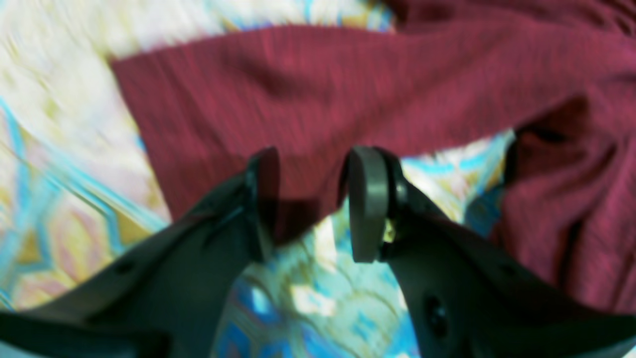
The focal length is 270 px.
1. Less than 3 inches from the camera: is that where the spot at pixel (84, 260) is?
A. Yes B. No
B
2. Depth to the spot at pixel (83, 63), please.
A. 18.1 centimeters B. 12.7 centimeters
B
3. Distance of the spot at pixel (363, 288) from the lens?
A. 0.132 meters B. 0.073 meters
A
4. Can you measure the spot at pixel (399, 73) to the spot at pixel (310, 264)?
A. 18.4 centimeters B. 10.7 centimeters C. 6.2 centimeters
B
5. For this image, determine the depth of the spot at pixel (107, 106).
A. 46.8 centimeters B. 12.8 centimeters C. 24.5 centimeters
B
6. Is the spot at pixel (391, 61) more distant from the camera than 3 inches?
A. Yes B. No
A
